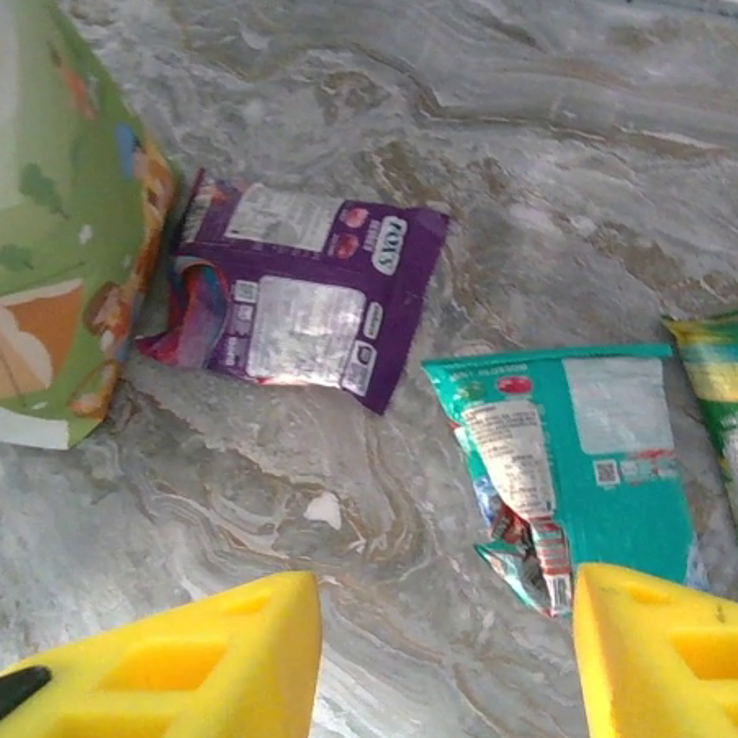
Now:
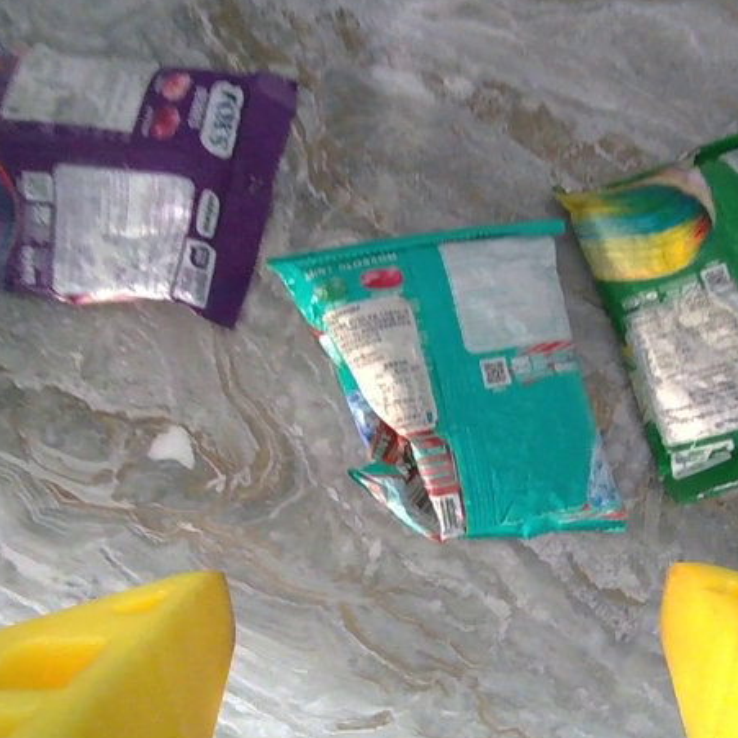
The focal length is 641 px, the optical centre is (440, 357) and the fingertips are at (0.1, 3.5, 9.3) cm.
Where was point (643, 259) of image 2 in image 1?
out of view
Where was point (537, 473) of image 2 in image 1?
[639, 565]
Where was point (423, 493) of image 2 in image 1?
[537, 571]
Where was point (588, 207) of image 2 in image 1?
[693, 334]
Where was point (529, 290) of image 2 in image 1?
[639, 403]
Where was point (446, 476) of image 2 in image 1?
[559, 558]
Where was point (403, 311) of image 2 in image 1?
[531, 413]
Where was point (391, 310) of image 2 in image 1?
[521, 411]
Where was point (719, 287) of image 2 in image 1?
out of view
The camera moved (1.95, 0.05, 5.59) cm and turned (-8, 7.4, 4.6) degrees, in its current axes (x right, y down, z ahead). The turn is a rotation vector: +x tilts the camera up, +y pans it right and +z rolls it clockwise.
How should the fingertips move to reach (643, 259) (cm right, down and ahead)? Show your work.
Match in image 1: out of view, so can't triangulate
Estimated depth ~ 29.5 cm
Right of the camera = (x - centre x) * depth / focal length = (643 - 440) * 29.5 / 641 = 9.3 cm
Down from the camera = (y - centre y) * depth / focal length = (259 - 357) * 29.5 / 641 = -4.5 cm
Offset = (right, down, depth) - fingertips = (9.3, -4.5, 29.5) - (0.1, 3.5, 9.3) = (9.2, -8.0, 20.2) cm
Would closing now pinch that exact spot? no
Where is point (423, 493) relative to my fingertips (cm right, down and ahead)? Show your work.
Match in image 1: (537, 571)
Lens distortion: small
With the camera's turn undone = (537, 571) rotated by (8, -7.4, -4.6) degrees = (464, 469)
Parallax in x = 464 - 423 = 41 px
Pixels from centre = 464 - 440 = 24 px
Depth = (focal length * move right - pixels from centre * move ahead) / parallax = (641 * 1.95 - 24 * 5.59) / 41 = (1249.95 - 134.16) / 41 = 1115.79 / 41 = 27.2 cm
Right of the camera = (x - centre x) * depth / focal length = (423 - 440) * 27.2 / 641 = -0.7 cm
Down from the camera = (y - centre y) * depth / focal length = (493 - 357) * 27.2 / 641 = 5.8 cm
Offset = (right, down, depth) - fingertips = (-0.7, 5.8, 27.2) - (0.1, 3.5, 9.3) = (-0.8, 2.3, 17.9) cm
Would closing now pinch that exact spot? no
